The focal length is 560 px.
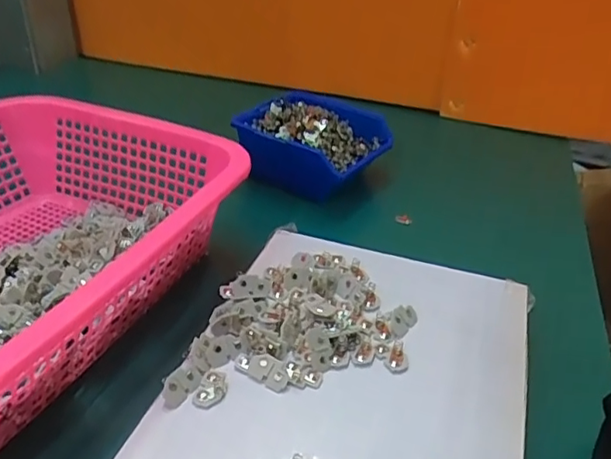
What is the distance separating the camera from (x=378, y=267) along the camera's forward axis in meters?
0.439

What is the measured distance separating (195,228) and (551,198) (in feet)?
2.626

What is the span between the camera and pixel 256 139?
544 millimetres

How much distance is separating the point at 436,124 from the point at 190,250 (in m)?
0.482

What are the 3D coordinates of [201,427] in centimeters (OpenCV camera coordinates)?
(-5.9, 11.2, 31.8)

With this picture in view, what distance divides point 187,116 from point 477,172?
19.00 inches

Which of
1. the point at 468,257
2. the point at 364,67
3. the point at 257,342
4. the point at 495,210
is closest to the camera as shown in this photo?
the point at 257,342

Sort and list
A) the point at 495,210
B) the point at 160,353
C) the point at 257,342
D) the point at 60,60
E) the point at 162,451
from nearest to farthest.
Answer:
the point at 162,451 < the point at 257,342 < the point at 160,353 < the point at 60,60 < the point at 495,210

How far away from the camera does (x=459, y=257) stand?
3.835ft

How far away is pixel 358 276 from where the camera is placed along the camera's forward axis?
16.86 inches

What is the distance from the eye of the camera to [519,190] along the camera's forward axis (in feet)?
3.267

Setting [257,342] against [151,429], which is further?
[257,342]

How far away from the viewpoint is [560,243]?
1098 millimetres

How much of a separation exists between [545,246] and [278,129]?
2.469 ft

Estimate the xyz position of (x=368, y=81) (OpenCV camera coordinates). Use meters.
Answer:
(0.091, -0.215, 0.813)

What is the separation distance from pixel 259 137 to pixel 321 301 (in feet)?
0.700

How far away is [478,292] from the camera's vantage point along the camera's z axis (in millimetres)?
431

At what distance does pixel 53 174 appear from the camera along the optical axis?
0.530m

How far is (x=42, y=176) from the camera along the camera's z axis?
20.98 inches

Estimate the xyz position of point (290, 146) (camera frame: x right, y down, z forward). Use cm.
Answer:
(-1.4, -7.8, 52.3)

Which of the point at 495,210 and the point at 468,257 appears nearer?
the point at 495,210

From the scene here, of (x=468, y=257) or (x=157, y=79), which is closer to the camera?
(x=157, y=79)

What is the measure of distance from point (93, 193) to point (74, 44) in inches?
17.59
